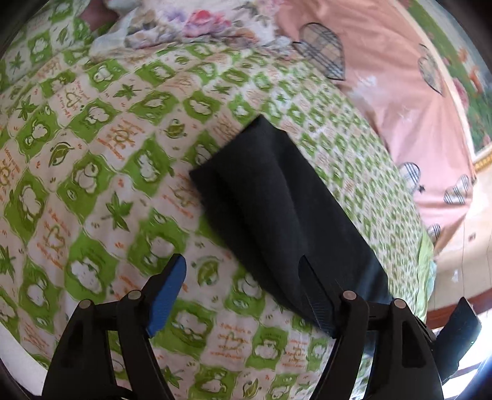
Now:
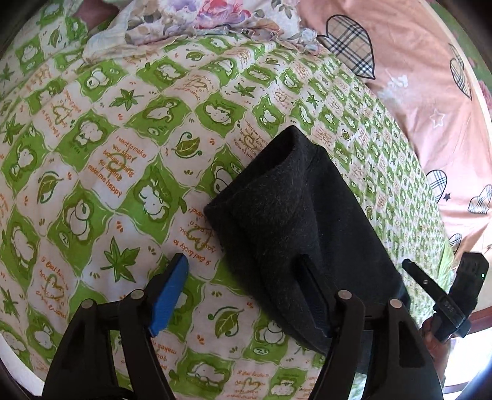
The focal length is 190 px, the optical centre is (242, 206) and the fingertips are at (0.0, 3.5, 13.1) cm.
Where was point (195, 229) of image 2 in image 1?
[180, 190]
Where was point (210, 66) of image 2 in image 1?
[194, 69]
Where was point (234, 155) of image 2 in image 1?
[212, 138]
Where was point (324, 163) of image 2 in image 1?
[286, 142]
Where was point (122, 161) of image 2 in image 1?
[125, 135]
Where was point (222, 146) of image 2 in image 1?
[203, 130]
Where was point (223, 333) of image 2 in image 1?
[204, 281]
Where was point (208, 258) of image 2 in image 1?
[192, 213]
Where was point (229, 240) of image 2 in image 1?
[209, 199]
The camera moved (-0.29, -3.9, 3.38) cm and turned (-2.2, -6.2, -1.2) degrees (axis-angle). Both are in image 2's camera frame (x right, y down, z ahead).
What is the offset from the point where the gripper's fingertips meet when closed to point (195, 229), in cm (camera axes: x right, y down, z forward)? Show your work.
Same point in image 1: (180, 190)
Lens distortion: small
Corrected for the turn = (180, 190) rotated by (2.2, 6.2, 1.2) degrees = (202, 182)
Parallax in y = 182 - 229 = -47 px
Pixels from centre = 182 - 206 = -24 px
Depth = (focal length * move down - pixels from centre * move ahead) / parallax = (190 * (-3.9) - (-24) * 3.38) / (-47) = (-741 - (-81.12)) / (-47) = -659.88 / (-47) = 14.0 cm
Right of the camera = (x - centre x) * depth / focal length = (195 - 242) * 14.0 / 190 = -3.5 cm
Down from the camera = (y - centre y) * depth / focal length = (229 - 206) * 14.0 / 190 = 1.7 cm
Offset = (right, down, depth) - fingertips = (-3.5, 1.7, 14.0) - (0.0, 3.5, 13.1) = (-3.5, -1.8, 0.9) cm
Is that point where the fingertips would close? maybe
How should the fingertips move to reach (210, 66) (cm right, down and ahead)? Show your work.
Same point in image 1: (194, 69)
Lens distortion: too large to triangulate
Depth by eye: about 16.7 cm
Right of the camera: about -3.5 cm
Down from the camera: about -15.6 cm
Offset = (right, down, depth) - fingertips = (-3.5, -15.6, 16.7) - (0.0, 3.5, 13.1) = (-3.5, -19.1, 3.6) cm
Is that point where the fingertips would close? no
